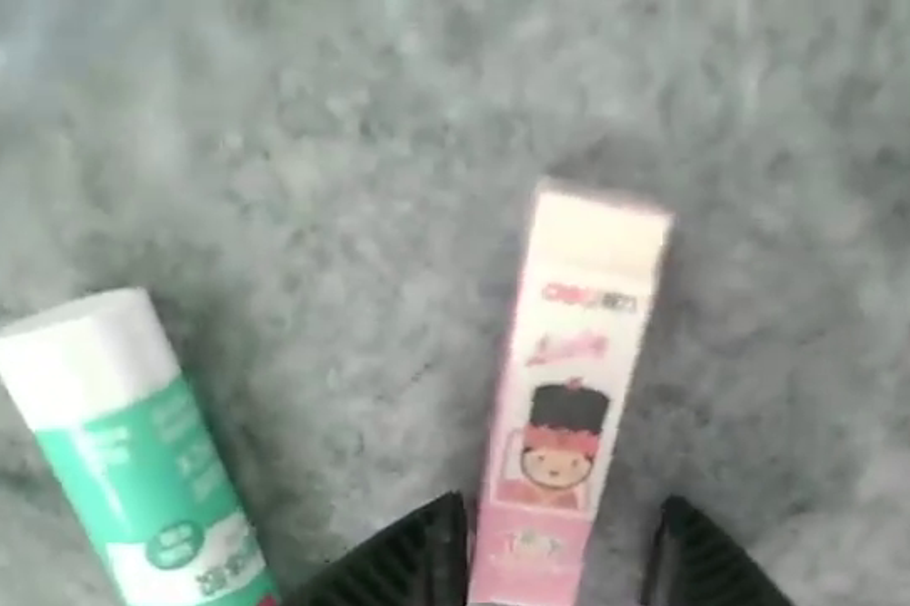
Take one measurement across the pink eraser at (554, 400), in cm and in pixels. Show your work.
True span ≈ 1.6 cm
Edges: (499, 388), (620, 415)
Span in pixels = √((620 - 499)² + (415 - 388)²) = 124 px
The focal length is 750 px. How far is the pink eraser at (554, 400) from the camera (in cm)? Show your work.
Distance = focal length · true span / span in pixels = 750 · 1.6 / 124 = 9.7 cm
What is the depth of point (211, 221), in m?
0.106
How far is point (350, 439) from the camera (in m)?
0.119
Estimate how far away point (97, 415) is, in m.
0.101
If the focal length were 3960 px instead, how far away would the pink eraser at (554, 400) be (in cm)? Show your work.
Distance = focal length · true span / span in pixels = 3960 · 1.6 / 124 = 51.1 cm
